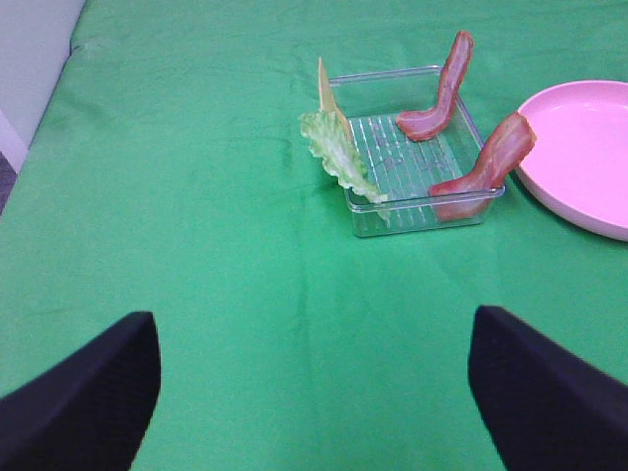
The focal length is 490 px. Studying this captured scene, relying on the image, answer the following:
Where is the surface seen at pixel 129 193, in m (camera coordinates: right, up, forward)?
(-0.187, 0.042, 0.496)

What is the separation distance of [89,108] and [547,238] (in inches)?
20.59

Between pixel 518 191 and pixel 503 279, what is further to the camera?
pixel 518 191

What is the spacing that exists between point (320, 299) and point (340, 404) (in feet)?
0.28

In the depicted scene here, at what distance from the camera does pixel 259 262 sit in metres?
0.44

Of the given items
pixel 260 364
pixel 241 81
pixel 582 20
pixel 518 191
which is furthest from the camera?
pixel 582 20

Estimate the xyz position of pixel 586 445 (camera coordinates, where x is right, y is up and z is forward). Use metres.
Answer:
(0.042, -0.032, 0.077)

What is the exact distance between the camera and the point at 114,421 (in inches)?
3.85

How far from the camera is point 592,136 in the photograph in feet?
1.67

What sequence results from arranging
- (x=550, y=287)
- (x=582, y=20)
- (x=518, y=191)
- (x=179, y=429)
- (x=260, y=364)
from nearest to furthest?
(x=179, y=429), (x=260, y=364), (x=550, y=287), (x=518, y=191), (x=582, y=20)

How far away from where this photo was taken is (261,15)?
0.71 metres

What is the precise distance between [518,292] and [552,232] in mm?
76

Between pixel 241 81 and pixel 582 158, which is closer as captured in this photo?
pixel 582 158

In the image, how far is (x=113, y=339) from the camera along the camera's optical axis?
101mm

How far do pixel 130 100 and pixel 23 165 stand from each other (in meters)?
0.14

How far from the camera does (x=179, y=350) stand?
388 mm

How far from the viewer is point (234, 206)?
478mm

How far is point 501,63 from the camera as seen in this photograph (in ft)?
1.99

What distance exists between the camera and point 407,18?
2.252 ft

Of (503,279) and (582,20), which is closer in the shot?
(503,279)

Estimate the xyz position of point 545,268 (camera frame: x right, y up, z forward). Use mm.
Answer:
(196, -27, 420)

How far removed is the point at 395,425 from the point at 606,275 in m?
0.22

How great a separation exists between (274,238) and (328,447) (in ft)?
0.61
